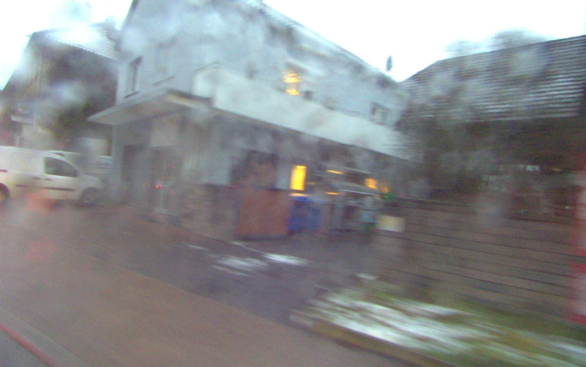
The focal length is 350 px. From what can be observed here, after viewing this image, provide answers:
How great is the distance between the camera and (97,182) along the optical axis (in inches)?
477

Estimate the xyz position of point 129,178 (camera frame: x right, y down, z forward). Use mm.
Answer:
(-6541, -174, 13588)

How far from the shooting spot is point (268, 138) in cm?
1188

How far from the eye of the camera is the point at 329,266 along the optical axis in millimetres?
7278

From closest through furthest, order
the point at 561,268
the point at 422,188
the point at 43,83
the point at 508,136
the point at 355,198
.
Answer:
the point at 561,268 < the point at 508,136 < the point at 422,188 < the point at 355,198 < the point at 43,83

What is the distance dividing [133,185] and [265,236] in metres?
6.93

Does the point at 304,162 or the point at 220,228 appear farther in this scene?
the point at 304,162

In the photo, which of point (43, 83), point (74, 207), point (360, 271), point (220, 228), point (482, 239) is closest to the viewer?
point (482, 239)

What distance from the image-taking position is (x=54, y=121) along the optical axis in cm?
1921

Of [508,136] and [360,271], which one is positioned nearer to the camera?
[508,136]

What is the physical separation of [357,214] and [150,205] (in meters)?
7.73

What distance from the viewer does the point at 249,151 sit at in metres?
11.5

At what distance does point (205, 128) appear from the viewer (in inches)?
403

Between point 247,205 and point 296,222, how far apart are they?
2429mm

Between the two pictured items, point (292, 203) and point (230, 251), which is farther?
point (292, 203)

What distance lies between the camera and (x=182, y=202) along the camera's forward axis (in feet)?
32.0

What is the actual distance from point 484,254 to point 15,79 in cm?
3573

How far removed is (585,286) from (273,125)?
7966 mm

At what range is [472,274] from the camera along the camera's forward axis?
207 inches

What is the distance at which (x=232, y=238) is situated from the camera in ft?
29.2

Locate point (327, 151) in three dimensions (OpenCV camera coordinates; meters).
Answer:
(1.33, -1.17, 13.45)

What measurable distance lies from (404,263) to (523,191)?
2070 mm

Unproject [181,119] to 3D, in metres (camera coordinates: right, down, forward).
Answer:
(-3.23, -1.78, 9.94)
